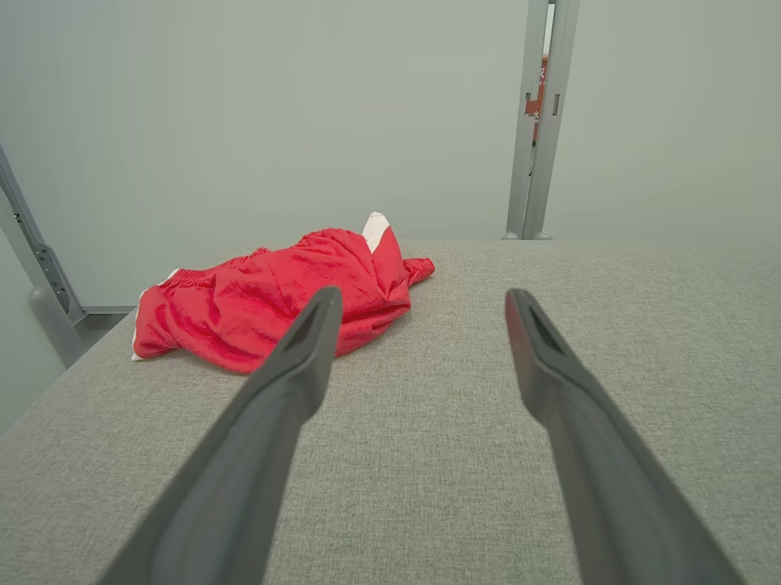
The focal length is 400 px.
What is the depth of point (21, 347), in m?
0.60
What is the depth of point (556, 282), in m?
0.37
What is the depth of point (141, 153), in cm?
72.8
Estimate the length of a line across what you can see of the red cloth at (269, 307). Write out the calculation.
True size ≈ 25.5 cm
Edge pixels: (133, 344), (433, 265)
Apparent size = √((433 - 133)² + (344 - 265)²) = 310 px
